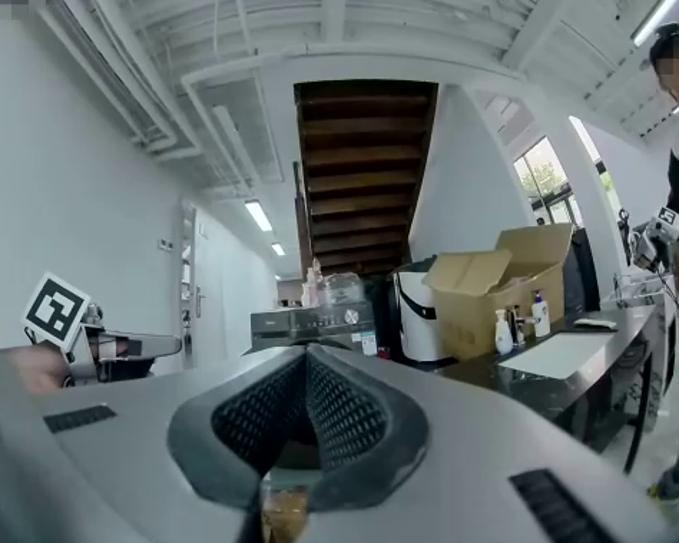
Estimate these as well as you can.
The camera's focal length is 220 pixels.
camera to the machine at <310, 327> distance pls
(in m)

I'd say 0.976 meters.

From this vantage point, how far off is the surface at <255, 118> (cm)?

Approximately 158.5 centimeters.

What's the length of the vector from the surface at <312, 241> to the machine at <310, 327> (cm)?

approx 160.7 centimeters

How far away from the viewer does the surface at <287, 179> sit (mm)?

Around 2424 millimeters.

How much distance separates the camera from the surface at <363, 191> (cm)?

221.6 centimeters from the camera.

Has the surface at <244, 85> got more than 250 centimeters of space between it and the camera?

no

